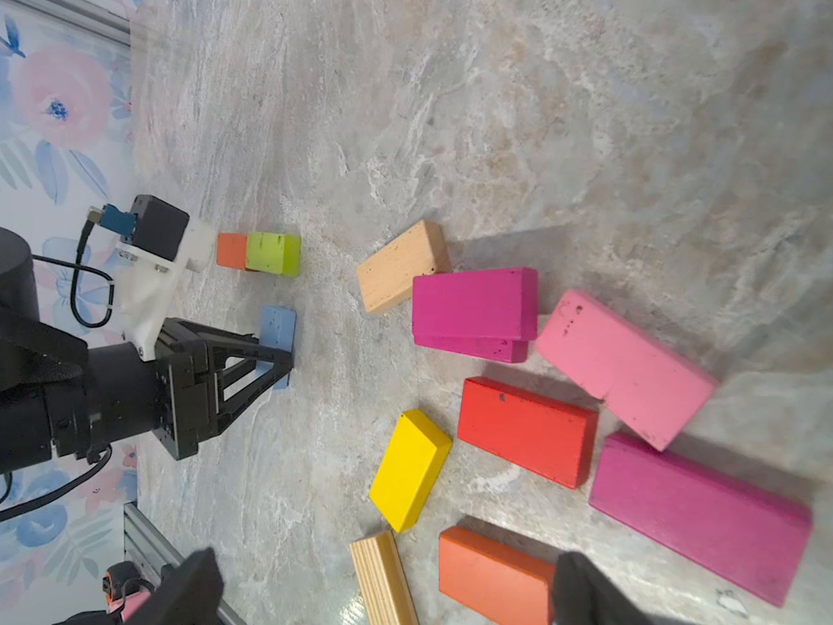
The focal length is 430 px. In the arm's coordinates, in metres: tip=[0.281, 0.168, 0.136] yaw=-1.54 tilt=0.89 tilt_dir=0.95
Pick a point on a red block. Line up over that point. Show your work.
Red block: at (533, 430)
Going straight down, the gripper lands at: (590, 472)
Gap right in the picture ≈ -0.024 m
Gap up in the picture ≈ 0.012 m
Picture right, in the arm's axes = (cos(yaw), sin(yaw)) = (cos(-1.54), sin(-1.54)) = (0.031, -1.000)
Picture up, in the arm's axes = (-sin(yaw), cos(yaw)) = (1.000, 0.031)
Move = gap right * picture right + gap up * picture up = -0.024 * (0.031, -1.000) + 0.012 * (1.000, 0.031) = (0.011, 0.024) m
Goal = tip + move = (0.281, 0.168) + (0.011, 0.024) = (0.292, 0.192) m
Length of the move = sqrt(0.011^2 + 0.024^2) = 0.026 m
Already lined up (within 0.02 m)? 0.026 >= 0.02, so no
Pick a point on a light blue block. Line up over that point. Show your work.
Light blue block: at (277, 326)
Going straight down, the gripper lands at: (590, 472)
Gap right in the picture ≈ -0.246 m
Gap up in the picture ≈ 0.061 m
Picture right, in the arm's axes = (cos(yaw), sin(yaw)) = (cos(-1.54), sin(-1.54)) = (0.031, -1.000)
Picture up, in the arm's axes = (-sin(yaw), cos(yaw)) = (1.000, 0.031)
Move = gap right * picture right + gap up * picture up = -0.246 * (0.031, -1.000) + 0.061 * (1.000, 0.031) = (0.053, 0.248) m
Goal = tip + move = (0.281, 0.168) + (0.053, 0.248) = (0.334, 0.416) m
Length of the move = sqrt(0.053^2 + 0.248^2) = 0.254 m
Already lined up (within 0.02 m)? 0.254 >= 0.02, so no
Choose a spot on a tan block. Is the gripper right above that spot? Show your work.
Tan block: at (414, 254)
Going straight down, the gripper lands at: (590, 472)
Gap right in the picture ≈ -0.093 m
Gap up in the picture ≈ 0.094 m
Picture right, in the arm's axes = (cos(yaw), sin(yaw)) = (cos(-1.54), sin(-1.54)) = (0.031, -1.000)
Picture up, in the arm's axes = (-sin(yaw), cos(yaw)) = (1.000, 0.031)
Move = gap right * picture right + gap up * picture up = -0.093 * (0.031, -1.000) + 0.094 * (1.000, 0.031) = (0.091, 0.096) m
Goal = tip + move = (0.281, 0.168) + (0.091, 0.096) = (0.372, 0.264) m
Length of the move = sqrt(0.091^2 + 0.096^2) = 0.132 m
Lined up (within 0.02 m)? 0.132 >= 0.02, so no
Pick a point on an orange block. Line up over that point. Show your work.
Orange block: at (491, 577)
Going straight down, the gripper lands at: (590, 472)
Gap right in the picture ≈ -0.047 m
Gap up in the picture ≈ -0.057 m
Picture right, in the arm's axes = (cos(yaw), sin(yaw)) = (cos(-1.54), sin(-1.54)) = (0.031, -1.000)
Picture up, in the arm's axes = (-sin(yaw), cos(yaw)) = (1.000, 0.031)
Move = gap right * picture right + gap up * picture up = -0.047 * (0.031, -1.000) + (-0.057) * (1.000, 0.031) = (-0.058, 0.045) m
Goal = tip + move = (0.281, 0.168) + (-0.058, 0.045) = (0.223, 0.213) m
Length of the move = sqrt((-0.058)^2 + 0.045^2) = 0.073 m
Already lined up (within 0.02 m)? 0.073 >= 0.02, so no
